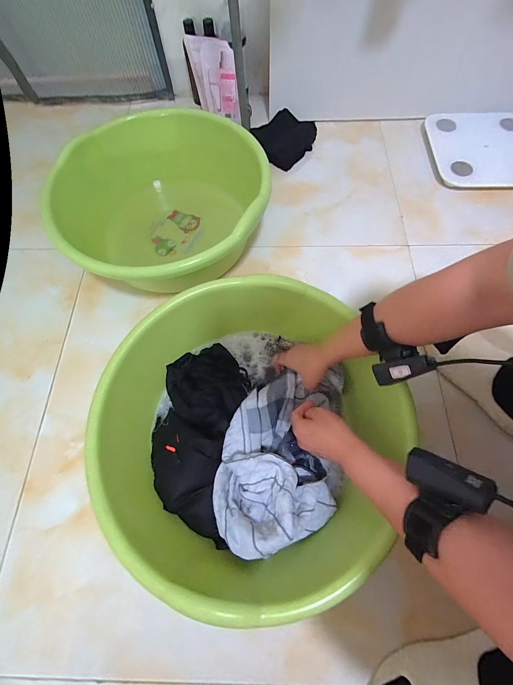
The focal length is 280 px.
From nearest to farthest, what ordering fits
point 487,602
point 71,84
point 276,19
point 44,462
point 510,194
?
point 487,602 < point 44,462 < point 510,194 < point 276,19 < point 71,84

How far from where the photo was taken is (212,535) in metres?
0.44

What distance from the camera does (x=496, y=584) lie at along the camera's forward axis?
231mm

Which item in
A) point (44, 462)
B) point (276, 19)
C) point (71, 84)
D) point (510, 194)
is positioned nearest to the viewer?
point (44, 462)

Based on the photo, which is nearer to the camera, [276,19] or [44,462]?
[44,462]

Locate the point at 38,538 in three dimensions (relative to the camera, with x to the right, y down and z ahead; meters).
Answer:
(-0.381, 0.341, 0.495)

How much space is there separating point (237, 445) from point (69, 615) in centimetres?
37.6

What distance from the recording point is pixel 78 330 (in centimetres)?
61.9

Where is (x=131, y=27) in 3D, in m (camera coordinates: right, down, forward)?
(-0.343, -0.863, 0.777)

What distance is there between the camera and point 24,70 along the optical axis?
89.9cm

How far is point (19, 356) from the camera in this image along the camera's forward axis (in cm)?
61.1

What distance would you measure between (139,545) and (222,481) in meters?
0.13

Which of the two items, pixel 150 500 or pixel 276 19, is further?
pixel 276 19

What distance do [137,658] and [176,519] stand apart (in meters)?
0.22

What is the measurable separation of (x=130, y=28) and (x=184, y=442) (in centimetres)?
109.9

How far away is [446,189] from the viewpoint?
74.5cm

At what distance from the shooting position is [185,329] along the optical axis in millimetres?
532

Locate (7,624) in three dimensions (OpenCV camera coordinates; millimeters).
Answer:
(-394, 446, 449)

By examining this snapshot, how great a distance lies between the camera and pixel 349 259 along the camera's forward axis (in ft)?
2.24

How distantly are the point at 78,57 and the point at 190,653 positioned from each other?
1.47 meters

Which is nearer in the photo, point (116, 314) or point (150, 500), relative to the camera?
point (150, 500)

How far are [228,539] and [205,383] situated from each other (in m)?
0.23

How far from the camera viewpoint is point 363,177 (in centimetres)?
78.7
